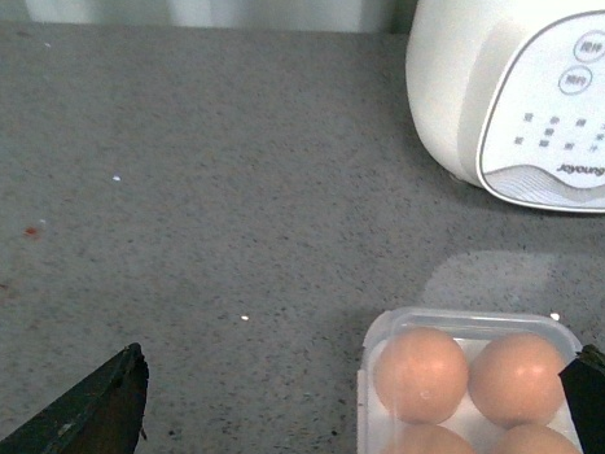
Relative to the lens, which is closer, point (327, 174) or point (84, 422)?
point (84, 422)

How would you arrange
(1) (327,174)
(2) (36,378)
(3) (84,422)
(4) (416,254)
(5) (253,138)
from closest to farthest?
(3) (84,422) < (2) (36,378) < (4) (416,254) < (1) (327,174) < (5) (253,138)

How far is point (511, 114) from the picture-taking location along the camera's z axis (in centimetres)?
29.5

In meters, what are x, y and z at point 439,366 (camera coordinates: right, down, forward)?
(0.058, 0.059, 0.215)

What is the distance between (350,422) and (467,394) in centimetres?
6.5

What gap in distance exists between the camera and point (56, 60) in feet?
1.630

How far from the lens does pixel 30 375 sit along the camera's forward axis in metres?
0.271

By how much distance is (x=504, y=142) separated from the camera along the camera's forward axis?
1.010 feet

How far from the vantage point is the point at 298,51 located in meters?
0.520

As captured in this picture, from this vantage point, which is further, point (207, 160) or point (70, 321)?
point (207, 160)

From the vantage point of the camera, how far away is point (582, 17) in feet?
0.836

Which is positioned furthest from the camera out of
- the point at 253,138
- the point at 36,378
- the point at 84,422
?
the point at 253,138

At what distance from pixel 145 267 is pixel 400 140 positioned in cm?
22.3

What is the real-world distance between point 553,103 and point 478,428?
18.3cm

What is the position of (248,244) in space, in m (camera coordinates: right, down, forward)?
(-0.035, 0.012, 0.339)

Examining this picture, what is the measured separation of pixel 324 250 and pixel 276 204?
2.13 inches

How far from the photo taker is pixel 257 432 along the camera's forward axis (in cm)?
25.1

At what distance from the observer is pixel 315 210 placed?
0.362 metres

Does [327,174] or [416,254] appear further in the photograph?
[327,174]

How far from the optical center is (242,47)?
1.712 ft

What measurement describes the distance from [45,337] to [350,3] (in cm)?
41.5

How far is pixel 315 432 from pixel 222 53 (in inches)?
15.16

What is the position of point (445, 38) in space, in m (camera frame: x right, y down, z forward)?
(0.089, -0.117, 0.325)
